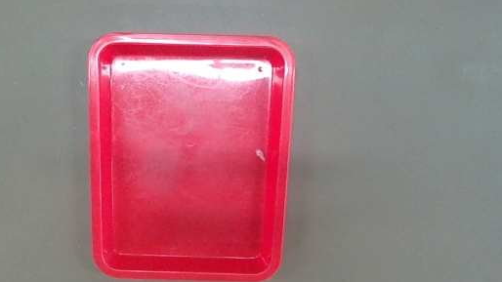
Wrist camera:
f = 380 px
(1) To pick up the tray at column 189, row 110, how wide is it across?
Solution: 26.3 cm
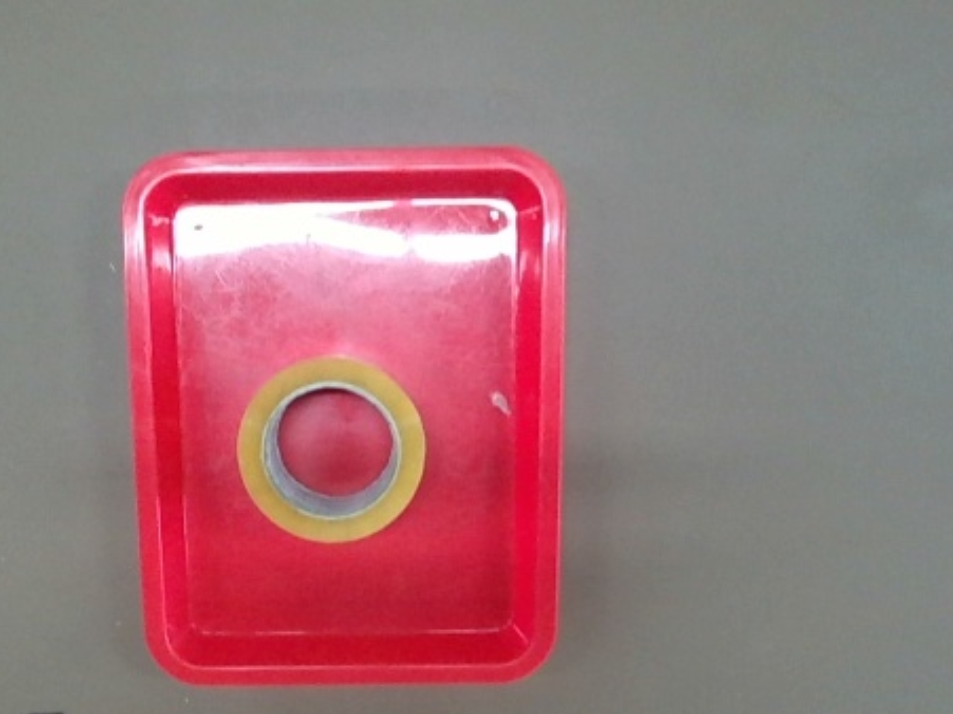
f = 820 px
(2) To pick up the tape at column 313, row 514, how wide is it across?
Solution: 11.1 cm
